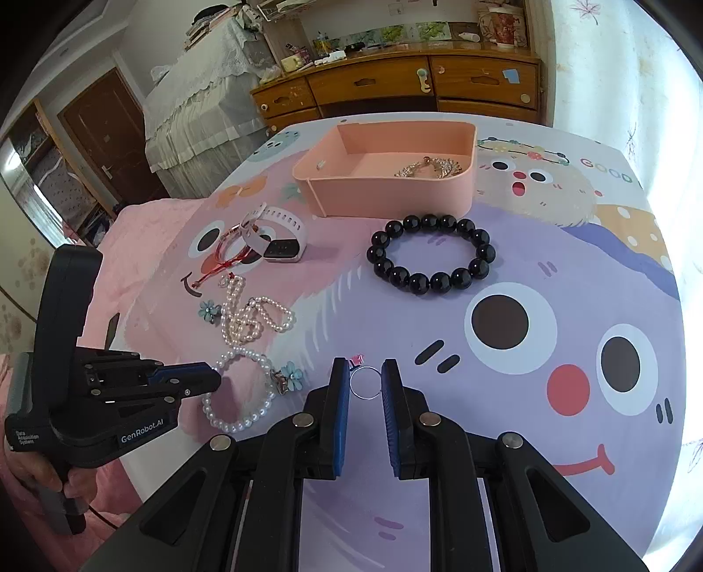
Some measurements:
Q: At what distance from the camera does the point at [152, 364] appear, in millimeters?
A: Estimated at 155 mm.
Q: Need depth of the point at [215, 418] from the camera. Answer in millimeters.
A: The depth is 180 mm.
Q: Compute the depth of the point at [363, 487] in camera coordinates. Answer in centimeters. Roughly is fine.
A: Around 13 cm.
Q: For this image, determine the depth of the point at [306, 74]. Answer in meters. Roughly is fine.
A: About 0.75 m.
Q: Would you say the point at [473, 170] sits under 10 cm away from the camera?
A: Nope.
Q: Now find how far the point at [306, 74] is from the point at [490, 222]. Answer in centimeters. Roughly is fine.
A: Straight line: 103 cm.
